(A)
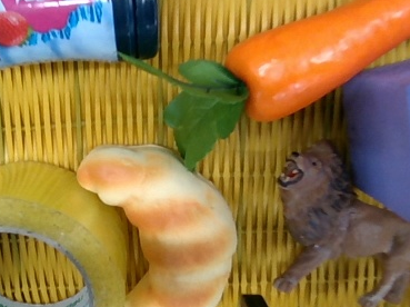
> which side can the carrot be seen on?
Right.
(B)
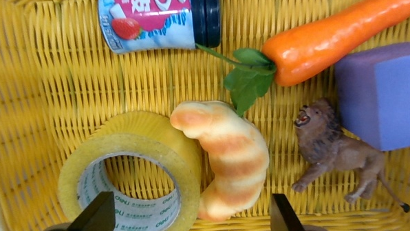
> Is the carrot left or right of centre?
Right.
